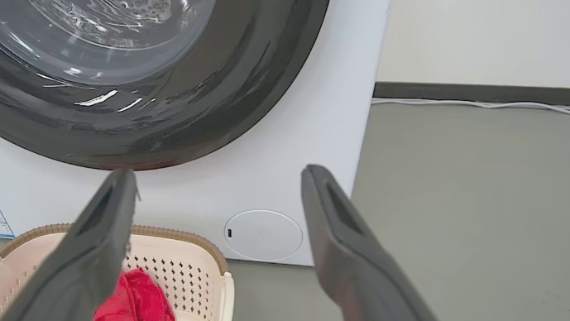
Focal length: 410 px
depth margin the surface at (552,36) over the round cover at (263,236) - 0.357 metres
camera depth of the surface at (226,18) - 0.380 metres
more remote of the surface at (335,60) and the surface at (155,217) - the surface at (155,217)
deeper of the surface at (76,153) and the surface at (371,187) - the surface at (371,187)
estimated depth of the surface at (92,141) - 0.460 metres
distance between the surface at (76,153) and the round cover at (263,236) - 0.284 metres
